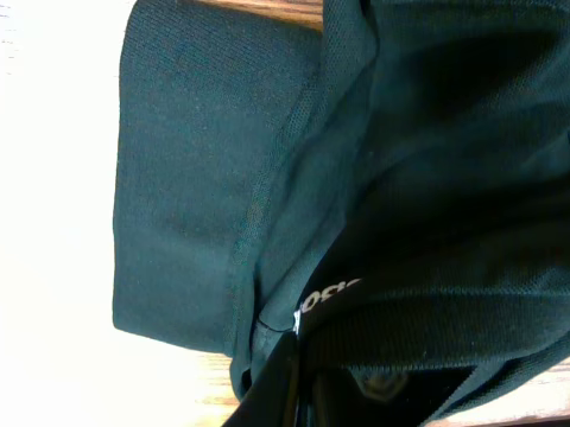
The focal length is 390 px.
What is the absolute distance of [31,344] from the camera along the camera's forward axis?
22.4cm

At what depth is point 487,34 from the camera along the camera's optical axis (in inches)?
5.28

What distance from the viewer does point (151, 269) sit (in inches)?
7.50

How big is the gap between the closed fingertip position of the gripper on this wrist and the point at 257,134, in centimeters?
8.7

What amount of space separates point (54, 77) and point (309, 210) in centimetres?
10.7

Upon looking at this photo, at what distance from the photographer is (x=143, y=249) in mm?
182

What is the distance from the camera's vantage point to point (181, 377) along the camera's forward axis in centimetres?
26.2

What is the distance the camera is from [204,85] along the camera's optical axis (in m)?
0.140

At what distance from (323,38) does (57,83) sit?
95 millimetres

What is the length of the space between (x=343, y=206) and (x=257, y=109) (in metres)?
0.055

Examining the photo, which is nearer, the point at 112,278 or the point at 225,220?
the point at 225,220

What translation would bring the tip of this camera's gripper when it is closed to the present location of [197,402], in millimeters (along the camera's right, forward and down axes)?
(-68, 189, 104)

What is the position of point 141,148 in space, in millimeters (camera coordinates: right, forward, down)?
(-56, 154, -25)

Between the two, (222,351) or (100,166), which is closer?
(100,166)

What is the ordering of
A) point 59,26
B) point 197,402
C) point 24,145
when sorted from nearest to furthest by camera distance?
point 59,26 < point 24,145 < point 197,402

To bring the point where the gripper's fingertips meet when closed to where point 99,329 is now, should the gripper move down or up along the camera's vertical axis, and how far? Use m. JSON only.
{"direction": "down", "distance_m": 0.031}

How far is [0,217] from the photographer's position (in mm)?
171

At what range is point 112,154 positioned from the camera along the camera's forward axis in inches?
6.24

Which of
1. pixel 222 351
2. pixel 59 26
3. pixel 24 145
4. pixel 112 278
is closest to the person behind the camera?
pixel 59 26

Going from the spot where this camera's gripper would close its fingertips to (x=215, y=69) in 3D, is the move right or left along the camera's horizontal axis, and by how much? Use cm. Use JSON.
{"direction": "left", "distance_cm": 2.9}

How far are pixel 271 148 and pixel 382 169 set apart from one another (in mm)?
46

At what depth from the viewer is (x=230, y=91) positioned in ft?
0.464

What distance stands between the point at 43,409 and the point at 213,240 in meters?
0.197

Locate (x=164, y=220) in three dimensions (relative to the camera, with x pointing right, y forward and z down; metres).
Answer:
(-0.052, 0.171, 0.003)

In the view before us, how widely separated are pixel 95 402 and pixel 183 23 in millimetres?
256

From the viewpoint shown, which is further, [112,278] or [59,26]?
[112,278]

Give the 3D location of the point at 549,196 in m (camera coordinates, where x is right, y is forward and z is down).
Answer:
(0.118, 0.163, -0.008)
